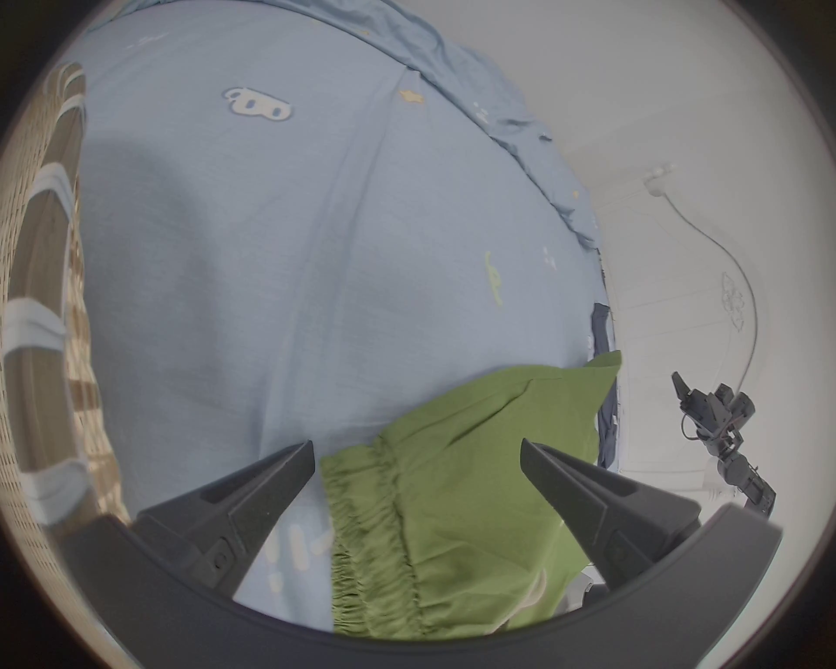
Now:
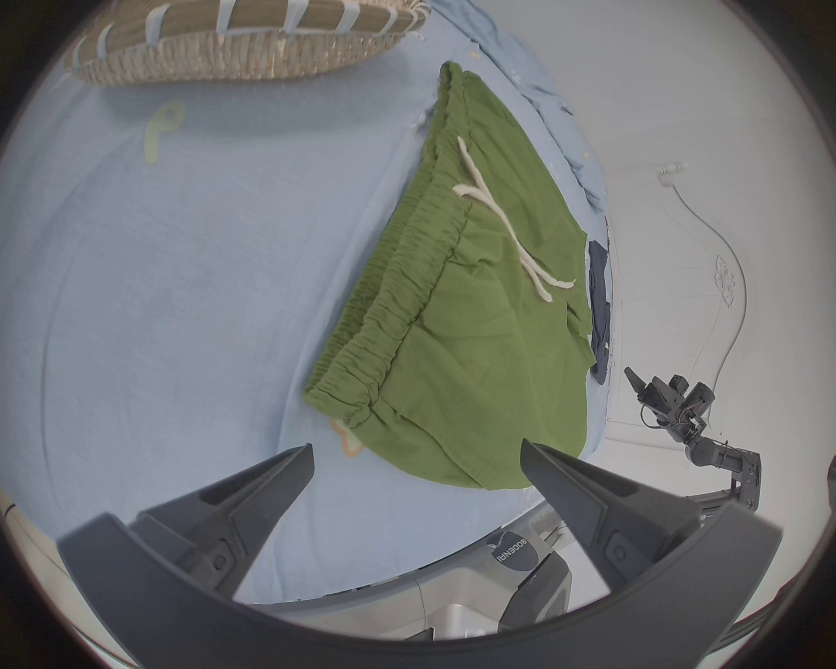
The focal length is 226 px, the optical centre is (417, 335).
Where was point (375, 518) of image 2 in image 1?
out of view
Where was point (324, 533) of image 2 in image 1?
out of view
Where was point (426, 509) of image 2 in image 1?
out of view
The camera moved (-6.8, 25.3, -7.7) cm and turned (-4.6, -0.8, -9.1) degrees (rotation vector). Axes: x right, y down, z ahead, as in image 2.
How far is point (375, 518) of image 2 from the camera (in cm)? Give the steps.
Match in image 1: out of view, so can't triangulate
Depth ≈ 12.7 cm
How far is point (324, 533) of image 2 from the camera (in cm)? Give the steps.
Match in image 1: out of view, so can't triangulate
Depth ≈ 10.3 cm
